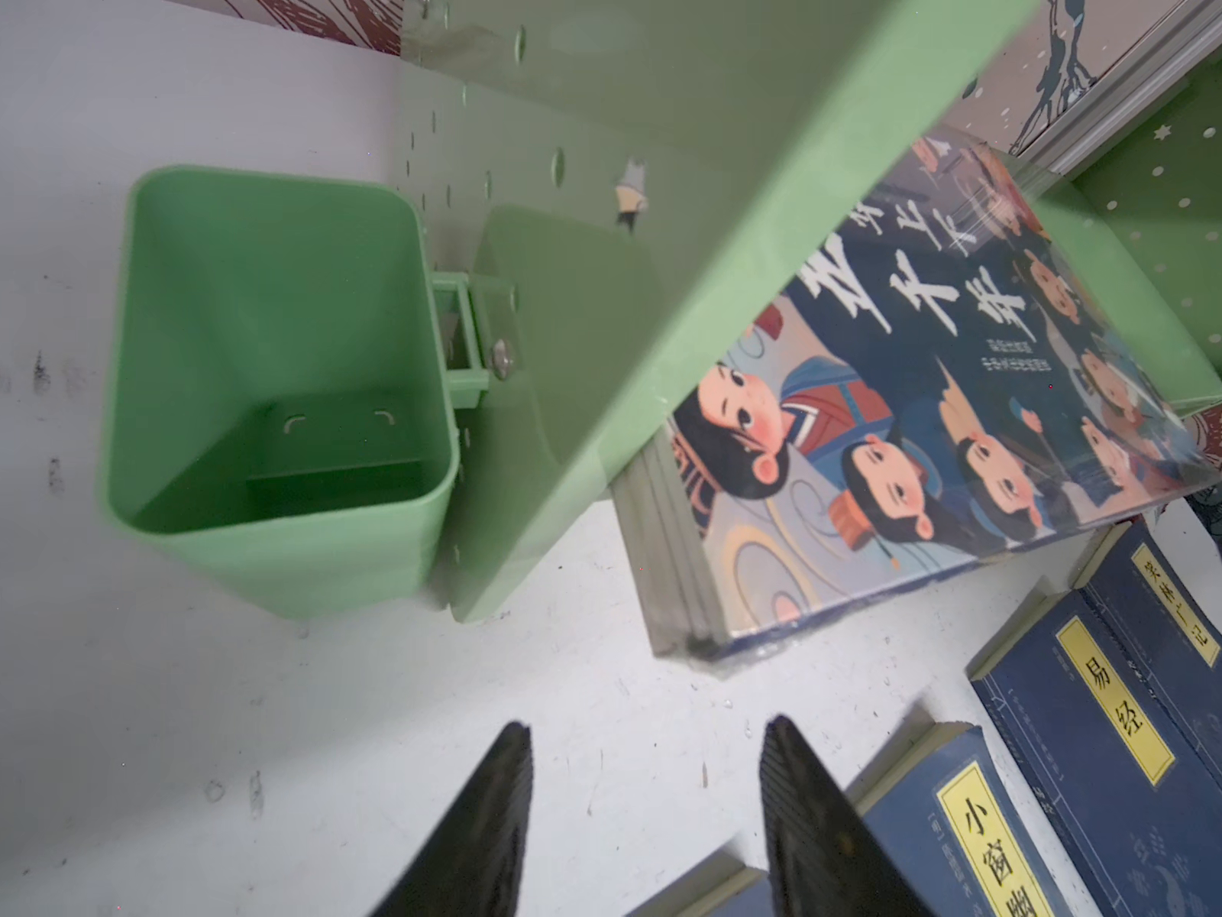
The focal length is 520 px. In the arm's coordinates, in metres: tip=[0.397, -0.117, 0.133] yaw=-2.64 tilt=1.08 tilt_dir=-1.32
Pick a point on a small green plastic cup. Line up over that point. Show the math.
Small green plastic cup: pixel (273, 357)
Where the gripper would land: (502, 773)
Offset right in the image ≈ -0.103 m
Offset up in the image ≈ 0.115 m
Image right, in the arm's axes = (cos(yaw), sin(yaw)) = (cos(-2.64), sin(-2.64)) = (-0.877, -0.481)
Image up, in the arm's axes = (-sin(yaw), cos(yaw)) = (0.481, -0.877)
Move = offset right * image right + offset up * image up = -0.103 * (-0.877, -0.481) + 0.115 * (0.481, -0.877) = (0.146, -0.051) m
Target = tip + move = (0.397, -0.117) + (0.146, -0.051) = (0.543, -0.168) m
Distance to move = sqrt(0.146^2 + (-0.051)^2) = 0.155 m
Lined up before the move (within 0.02 m)? 0.155 >= 0.02, so no
